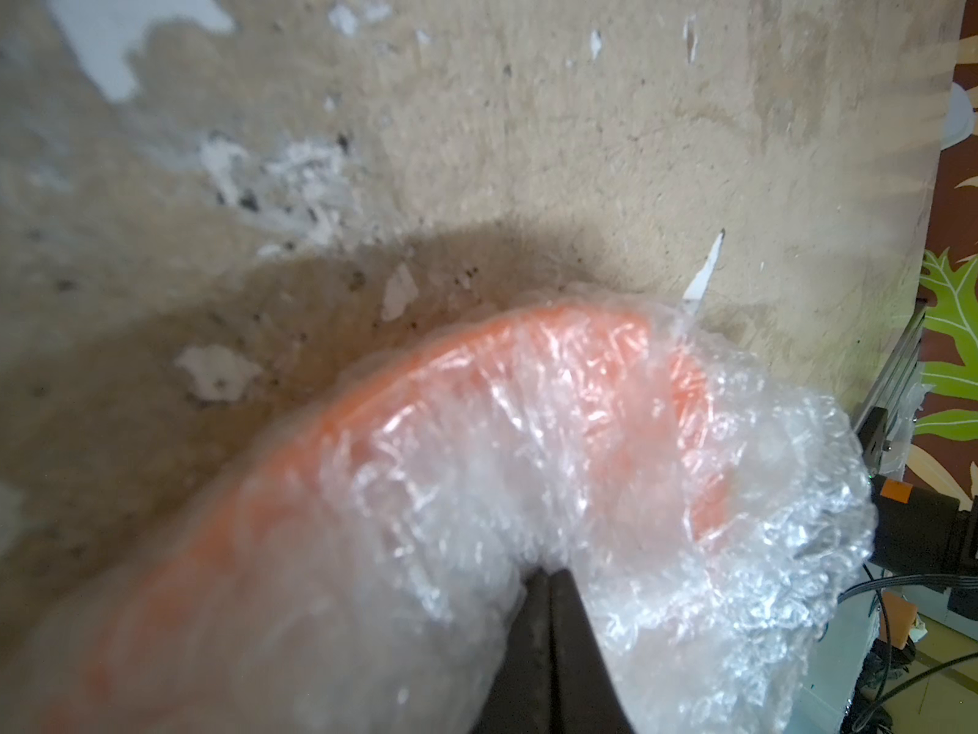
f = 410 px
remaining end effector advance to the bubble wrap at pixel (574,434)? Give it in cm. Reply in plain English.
In the pointing direction, the distance still to close between the jaws and the bubble wrap at pixel (574,434) is 1.5 centimeters.
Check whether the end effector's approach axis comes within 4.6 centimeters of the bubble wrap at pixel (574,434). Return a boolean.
true
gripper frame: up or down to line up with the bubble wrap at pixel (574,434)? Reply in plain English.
For pointing at the bubble wrap at pixel (574,434), the required vertical shift in the gripper's frame is up.
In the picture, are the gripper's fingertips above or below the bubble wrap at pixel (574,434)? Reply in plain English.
The gripper's fingertips appear below the bubble wrap at pixel (574,434) in the picture.
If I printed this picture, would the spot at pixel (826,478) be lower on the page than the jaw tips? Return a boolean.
False.
